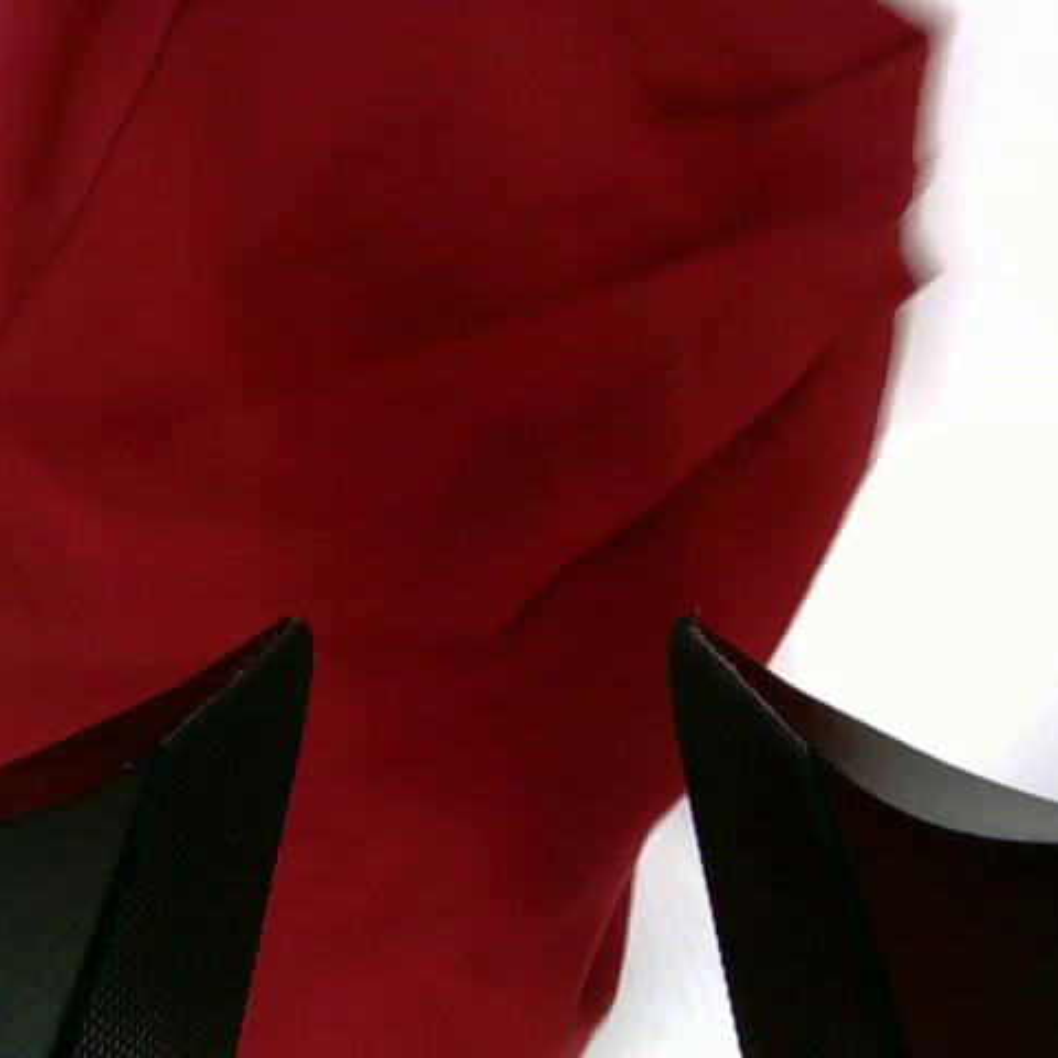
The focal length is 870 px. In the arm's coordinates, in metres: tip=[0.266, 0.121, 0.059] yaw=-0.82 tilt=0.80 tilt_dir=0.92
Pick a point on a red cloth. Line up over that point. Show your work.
Red cloth: pixel (448, 331)
Spot straight below the gripper: (529, 591)
Gap right in the image ≈ -0.017 m
Gap up in the image ≈ 0.057 m
Image right, in the arm's axes = (cos(yaw), sin(yaw)) = (cos(-0.82), sin(-0.82)) = (0.682, -0.731)
Image up, in the arm's axes = (-sin(yaw), cos(yaw)) = (0.731, 0.682)
Move = gap right × image right + gap up × image up = -0.017 × (0.682, -0.731) + 0.057 × (0.731, 0.682) = (0.030, 0.051) m
Target = tip + move = (0.266, 0.121) + (0.030, 0.051) = (0.296, 0.172) m
Distance to move = √(0.030² + 0.051²) = 0.059 m
Lined up already (within 0.02 m)? 0.059 ≥ 0.02, so no
